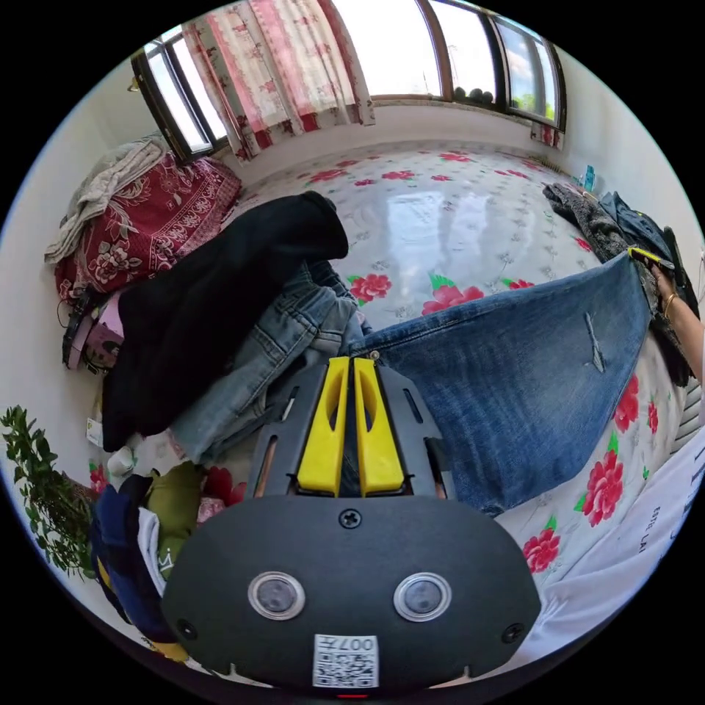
point x=404, y=308 observed depth ... 36.8 centimeters
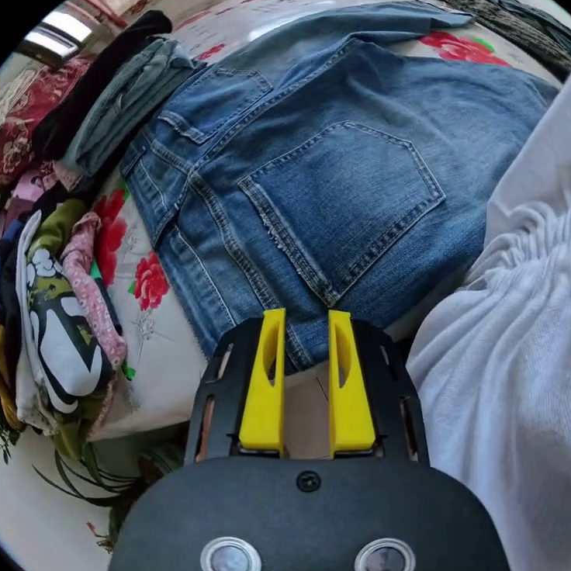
point x=163, y=332 observed depth ... 23.3 centimeters
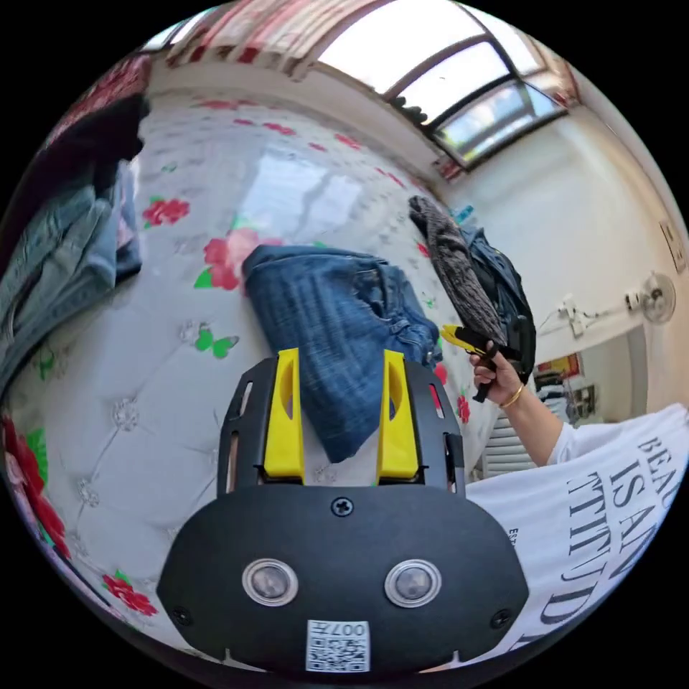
point x=415, y=216 observed depth ... 73.9 centimeters
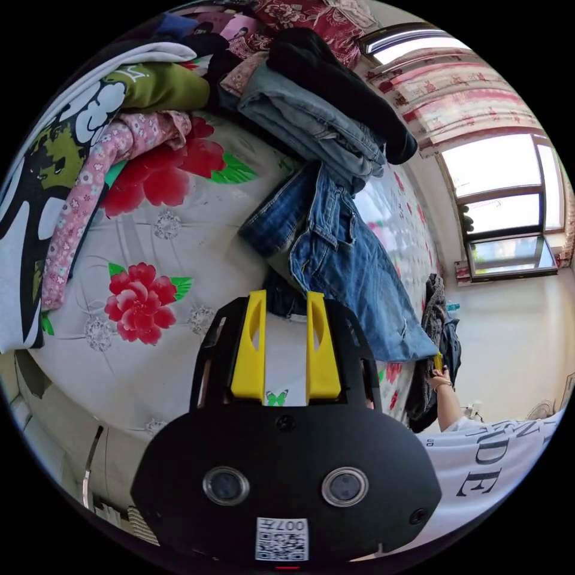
point x=281, y=354 observed depth ... 23.7 centimeters
